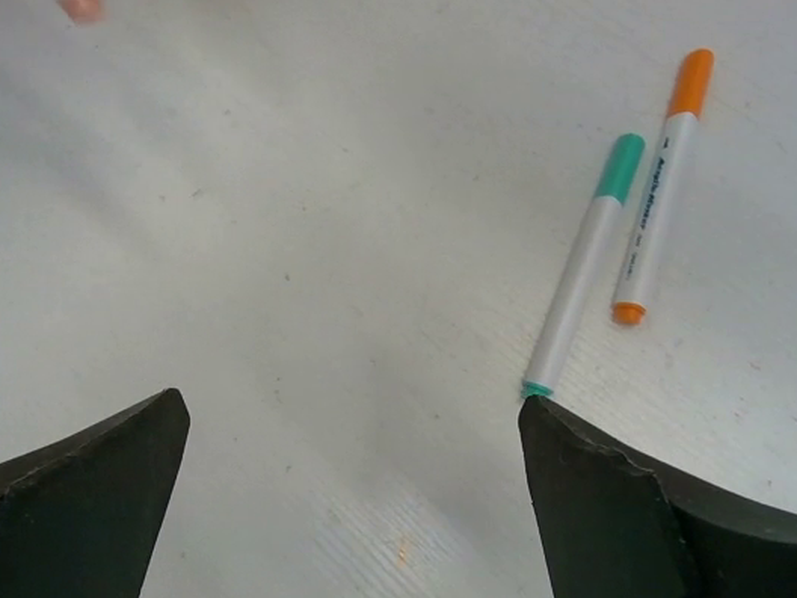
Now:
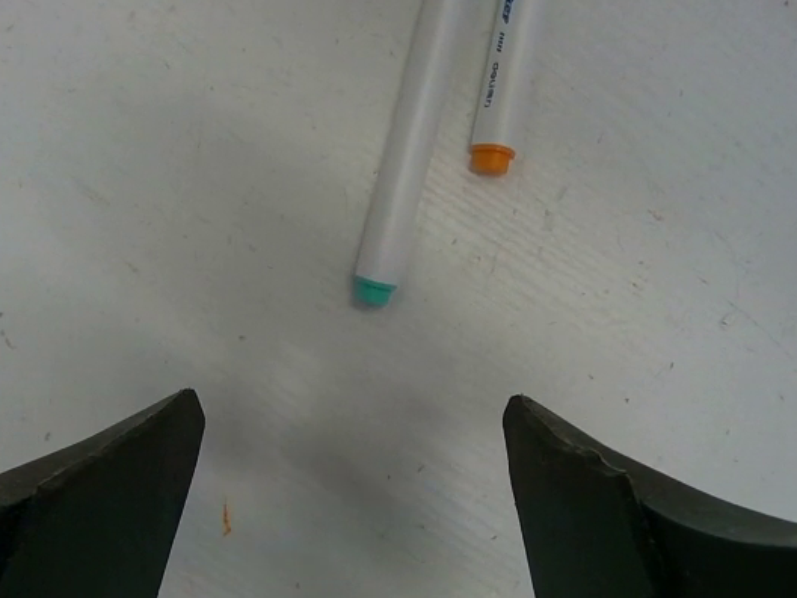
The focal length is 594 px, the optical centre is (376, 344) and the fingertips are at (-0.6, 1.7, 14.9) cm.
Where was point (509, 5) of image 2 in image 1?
[645, 219]
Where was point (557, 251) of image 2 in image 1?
[675, 383]
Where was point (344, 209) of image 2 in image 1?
[521, 338]
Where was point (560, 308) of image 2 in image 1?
[676, 425]
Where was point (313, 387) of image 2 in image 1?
[482, 460]
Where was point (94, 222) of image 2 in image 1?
[353, 329]
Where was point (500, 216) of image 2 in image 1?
[632, 354]
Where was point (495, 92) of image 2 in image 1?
[633, 270]
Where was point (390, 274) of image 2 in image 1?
[549, 381]
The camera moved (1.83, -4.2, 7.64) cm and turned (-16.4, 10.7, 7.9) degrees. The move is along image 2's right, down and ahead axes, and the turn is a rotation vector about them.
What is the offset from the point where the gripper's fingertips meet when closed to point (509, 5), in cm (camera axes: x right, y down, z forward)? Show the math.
Match in image 1: (645, 219)
Lens distortion: small
With the camera's turn undone = (645, 219) rotated by (16.4, -10.7, -7.9) degrees = (510, 8)
Disparity in y = 8 − 5 = 3 px, too small to triangulate
Depth ≈ 16.1 cm
Right of the camera = (x − centre x) × depth / focal length = (509 − 376) × 16.1 / 594 = 3.6 cm
Down from the camera = (y − centre y) × depth / focal length = (5 − 344) × 16.1 / 594 = -9.2 cm
Offset = (right, down, depth) − fingertips = (3.6, -9.2, 16.1) − (-0.6, 1.7, 14.9) = (4.2, -10.9, 1.2) cm
Is that point where the fingertips would close? no
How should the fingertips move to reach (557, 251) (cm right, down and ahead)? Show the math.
Match in image 1: (675, 383)
Lens distortion: small
With the camera's turn undone = (675, 383) rotated by (16.4, -10.7, -7.9) degrees = (544, 181)
Disparity in y = 181 − 251 = -70 px
Pixels from centre = 181 − 344 = -163 px
Depth = (focal length × move down − pixels from centre × move ahead) / disparity = (594 × (-4.2) − (-163) × 7.64) / (-70) = (-2494.8 − (-1245.32)) / (-70) = -1249.48 / (-70) = 17.8 cm
Right of the camera = (x − centre x) × depth / focal length = (557 − 376) × 17.8 / 594 = 5.4 cm
Down from the camera = (y − centre y) × depth / focal length = (251 − 344) × 17.8 / 594 = -2.8 cm
Offset = (right, down, depth) − fingertips = (5.4, -2.8, 17.8) − (-0.6, 1.7, 14.9) = (6.0, -4.5, 2.9) cm
Is that point where the fingertips would close? no
